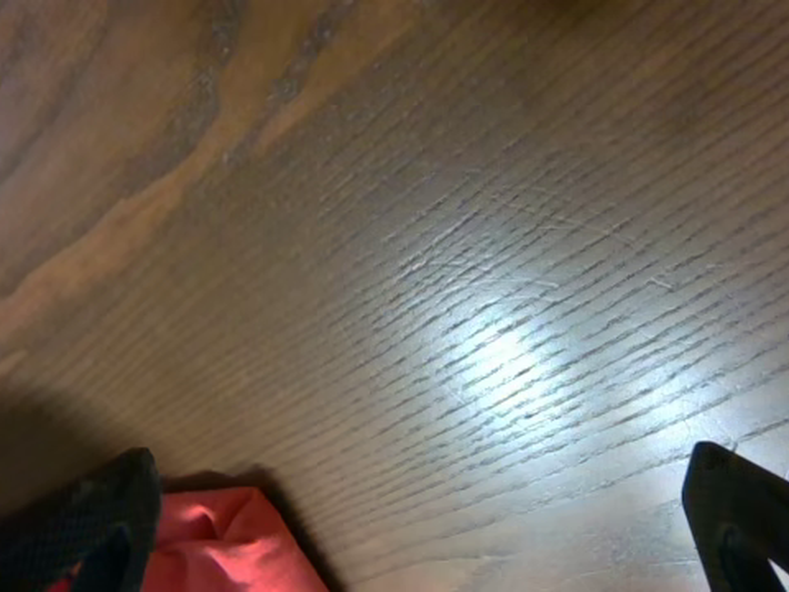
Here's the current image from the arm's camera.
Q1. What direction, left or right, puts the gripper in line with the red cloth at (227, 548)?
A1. left

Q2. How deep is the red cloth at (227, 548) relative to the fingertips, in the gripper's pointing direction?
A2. 82 mm

